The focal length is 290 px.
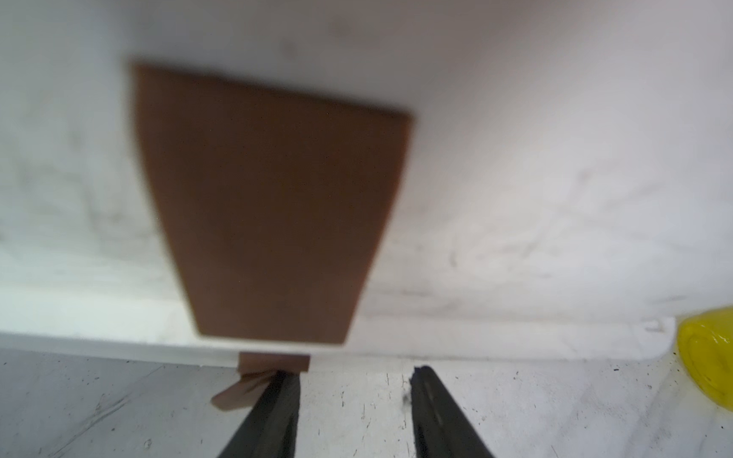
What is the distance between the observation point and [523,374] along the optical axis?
244mm

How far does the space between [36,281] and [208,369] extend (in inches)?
6.48

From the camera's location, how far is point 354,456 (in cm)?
19.3

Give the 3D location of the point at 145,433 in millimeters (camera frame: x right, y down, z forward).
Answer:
(-133, 115, 173)

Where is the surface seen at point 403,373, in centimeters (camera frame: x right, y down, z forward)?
(2.7, 10.2, 22.1)

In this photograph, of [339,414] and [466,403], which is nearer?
[339,414]

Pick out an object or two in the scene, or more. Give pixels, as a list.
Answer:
- small brown handle (274, 361)

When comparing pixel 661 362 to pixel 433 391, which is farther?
pixel 661 362

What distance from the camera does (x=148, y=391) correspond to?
0.18 metres

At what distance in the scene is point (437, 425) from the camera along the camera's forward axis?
0.07 m

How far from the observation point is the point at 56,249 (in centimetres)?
4.8

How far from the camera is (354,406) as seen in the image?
0.20 meters

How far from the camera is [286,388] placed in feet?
0.27

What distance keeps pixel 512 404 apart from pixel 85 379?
0.30 metres

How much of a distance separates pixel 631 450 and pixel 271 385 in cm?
31.1

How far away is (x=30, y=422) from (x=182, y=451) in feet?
0.28

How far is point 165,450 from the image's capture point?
6.75 inches

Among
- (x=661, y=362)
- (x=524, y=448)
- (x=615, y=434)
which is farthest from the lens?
(x=661, y=362)
